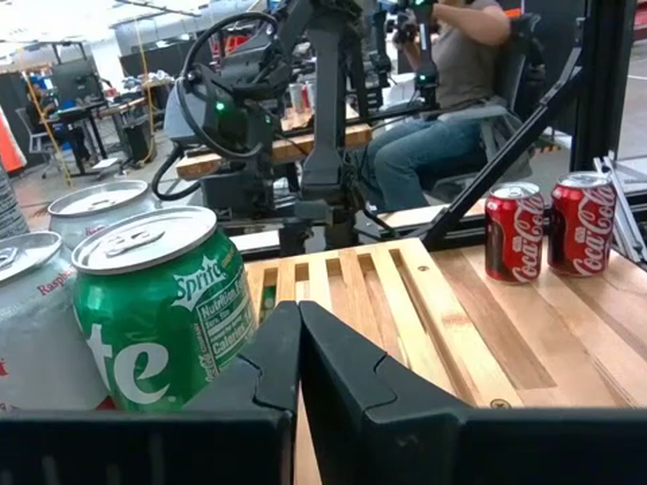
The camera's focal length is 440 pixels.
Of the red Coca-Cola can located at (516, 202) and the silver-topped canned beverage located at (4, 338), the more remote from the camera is the red Coca-Cola can.
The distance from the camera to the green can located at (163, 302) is fourteen centimetres.
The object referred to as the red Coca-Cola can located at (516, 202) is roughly thirteen centimetres long.
